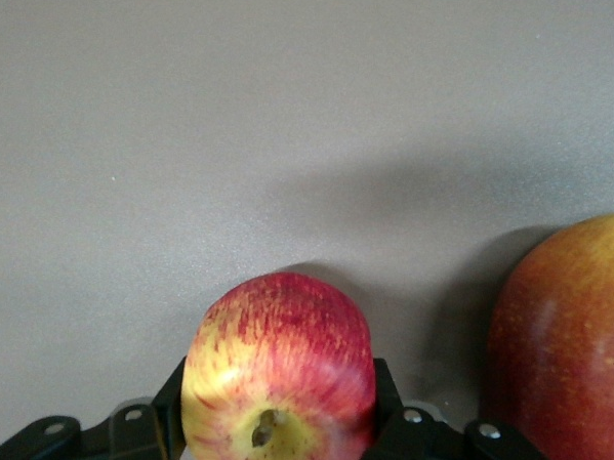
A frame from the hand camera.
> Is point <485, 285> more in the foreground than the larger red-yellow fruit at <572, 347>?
No.
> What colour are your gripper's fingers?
My gripper's fingers are black.
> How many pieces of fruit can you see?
I can see two pieces of fruit.
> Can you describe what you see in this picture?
A red and yellow apple sits between black gripper fingers on a plain grey surface, with another reddish, yellow-tinged fruit partly in view on the right.
